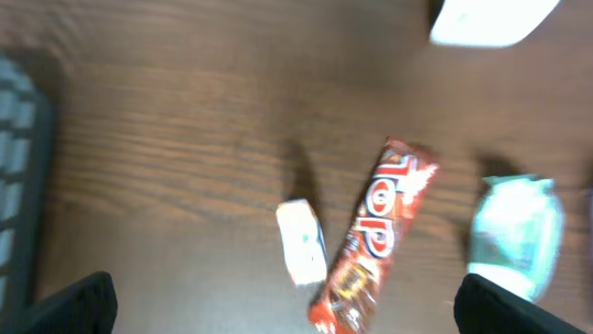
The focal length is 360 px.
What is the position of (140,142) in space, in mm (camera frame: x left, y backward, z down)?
(146, -327, -23)

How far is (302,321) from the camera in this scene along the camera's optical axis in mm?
303

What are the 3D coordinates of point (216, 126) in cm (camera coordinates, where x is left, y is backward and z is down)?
(7.4, -32.9, -3.7)

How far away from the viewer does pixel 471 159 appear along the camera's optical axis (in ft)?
1.069

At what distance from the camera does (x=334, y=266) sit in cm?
30.9

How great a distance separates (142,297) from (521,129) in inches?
14.61

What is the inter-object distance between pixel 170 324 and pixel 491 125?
336mm

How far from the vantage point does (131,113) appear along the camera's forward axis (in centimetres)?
33.1

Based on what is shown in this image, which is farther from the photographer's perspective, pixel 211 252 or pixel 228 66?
pixel 228 66

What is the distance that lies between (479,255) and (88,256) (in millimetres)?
329

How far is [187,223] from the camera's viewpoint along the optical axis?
12.41 inches

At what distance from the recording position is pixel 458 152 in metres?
0.327

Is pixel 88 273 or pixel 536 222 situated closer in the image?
pixel 536 222

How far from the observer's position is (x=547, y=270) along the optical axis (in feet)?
1.019

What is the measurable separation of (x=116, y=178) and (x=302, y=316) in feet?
0.681

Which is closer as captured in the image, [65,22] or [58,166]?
[58,166]

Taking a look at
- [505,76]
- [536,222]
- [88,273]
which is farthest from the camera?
[505,76]

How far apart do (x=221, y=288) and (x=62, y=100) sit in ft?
0.770

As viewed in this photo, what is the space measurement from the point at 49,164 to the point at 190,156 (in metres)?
0.133

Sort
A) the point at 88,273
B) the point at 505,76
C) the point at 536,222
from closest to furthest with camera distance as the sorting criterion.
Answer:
the point at 536,222 < the point at 88,273 < the point at 505,76

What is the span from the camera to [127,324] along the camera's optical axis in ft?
0.989

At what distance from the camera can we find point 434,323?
0.995 feet

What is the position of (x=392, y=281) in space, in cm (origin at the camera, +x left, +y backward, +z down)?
(-8.2, -30.9, 9.9)
